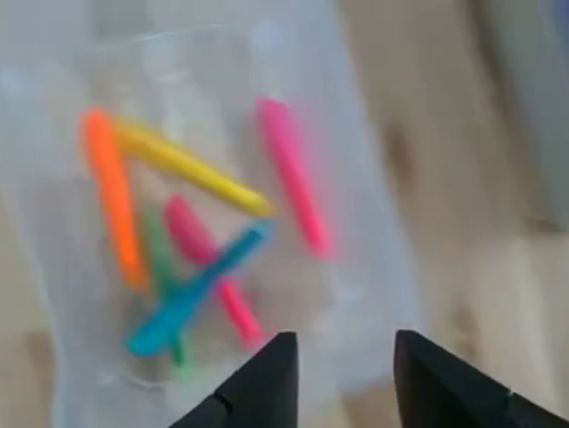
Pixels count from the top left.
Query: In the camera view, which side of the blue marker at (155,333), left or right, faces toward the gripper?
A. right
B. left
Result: A. right
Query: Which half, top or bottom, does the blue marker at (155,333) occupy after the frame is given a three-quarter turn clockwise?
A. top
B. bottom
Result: B. bottom
